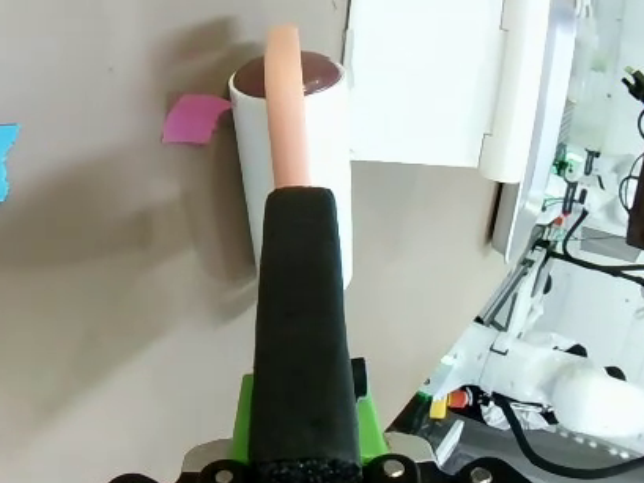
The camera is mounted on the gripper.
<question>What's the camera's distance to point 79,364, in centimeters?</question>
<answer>Around 19.2 cm.</answer>
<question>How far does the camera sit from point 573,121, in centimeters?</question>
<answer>Around 338.8 cm.</answer>
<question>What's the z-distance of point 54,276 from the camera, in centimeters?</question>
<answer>Around 17.1 cm.</answer>
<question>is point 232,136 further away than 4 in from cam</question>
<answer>Yep.</answer>
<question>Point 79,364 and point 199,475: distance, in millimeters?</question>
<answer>Around 114 mm.</answer>
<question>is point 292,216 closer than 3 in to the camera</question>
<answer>Nope.</answer>
